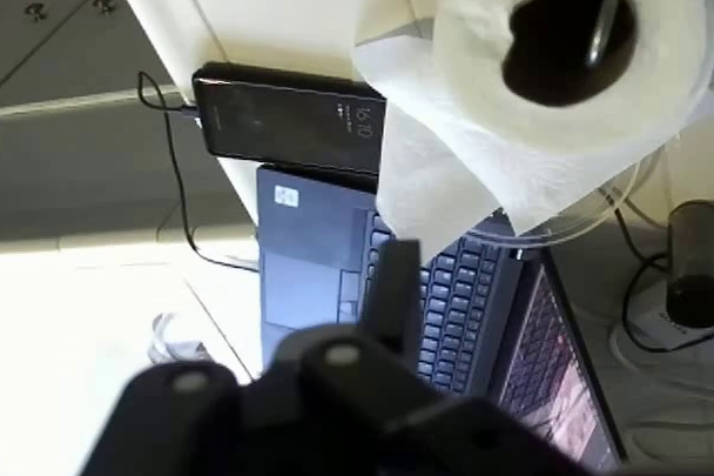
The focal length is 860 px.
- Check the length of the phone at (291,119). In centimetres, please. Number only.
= 14.2
